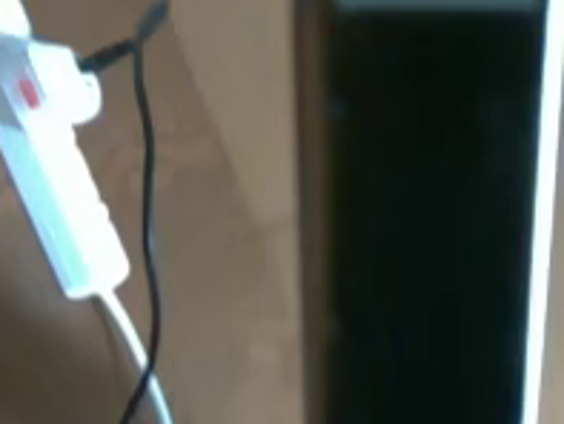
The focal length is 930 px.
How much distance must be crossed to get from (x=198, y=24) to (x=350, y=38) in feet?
3.29

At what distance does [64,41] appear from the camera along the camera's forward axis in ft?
2.51

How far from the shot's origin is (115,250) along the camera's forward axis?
642mm

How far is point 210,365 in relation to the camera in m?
0.77

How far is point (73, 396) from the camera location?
567 millimetres

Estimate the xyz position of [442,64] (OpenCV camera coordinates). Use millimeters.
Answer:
(8, -7, 46)

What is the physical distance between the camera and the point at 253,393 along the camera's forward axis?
0.83 metres

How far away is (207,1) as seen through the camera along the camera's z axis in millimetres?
1025

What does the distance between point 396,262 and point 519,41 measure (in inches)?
0.49

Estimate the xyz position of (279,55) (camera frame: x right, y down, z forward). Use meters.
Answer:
(0.002, -0.161, 1.011)

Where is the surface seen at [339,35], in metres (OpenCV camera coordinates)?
(0.003, -0.008, 0.046)

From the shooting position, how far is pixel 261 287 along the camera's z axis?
38.18 inches

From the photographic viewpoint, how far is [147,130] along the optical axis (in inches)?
33.01

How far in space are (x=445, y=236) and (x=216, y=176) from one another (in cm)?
92.6

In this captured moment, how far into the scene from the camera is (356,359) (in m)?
0.05

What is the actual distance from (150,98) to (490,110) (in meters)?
0.85
